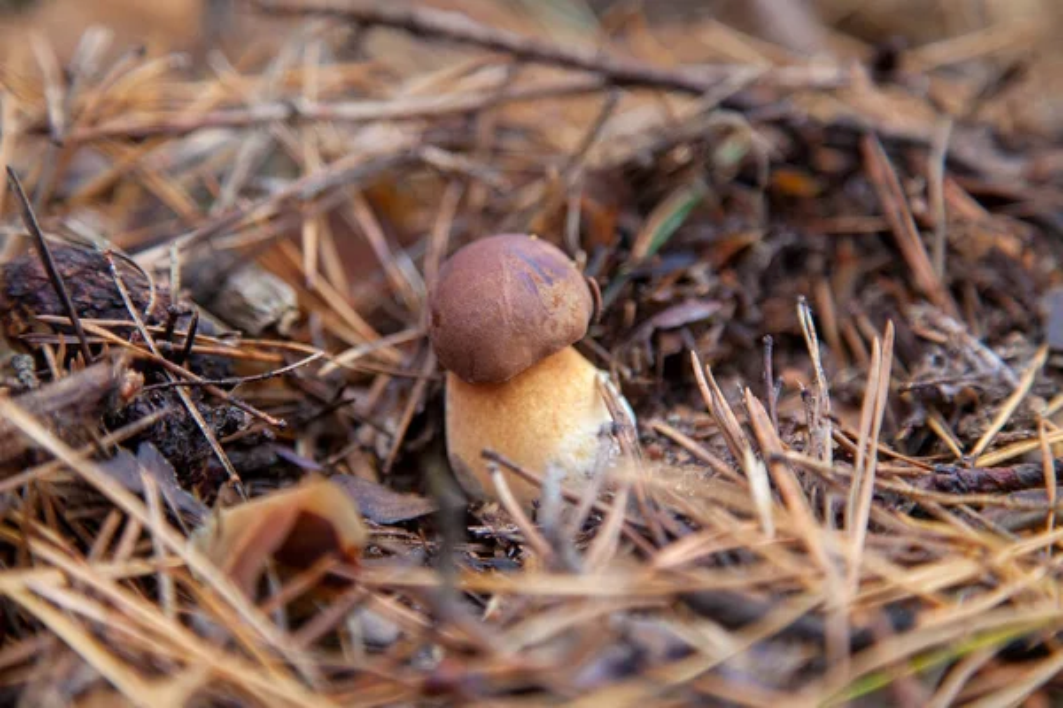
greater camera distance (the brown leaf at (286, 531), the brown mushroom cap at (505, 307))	The brown mushroom cap.
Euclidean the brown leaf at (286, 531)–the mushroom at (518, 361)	6 cm.
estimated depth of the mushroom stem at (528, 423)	23 cm.
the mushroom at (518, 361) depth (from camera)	21 cm.
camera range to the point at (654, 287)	26 cm.
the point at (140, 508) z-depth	18 cm.
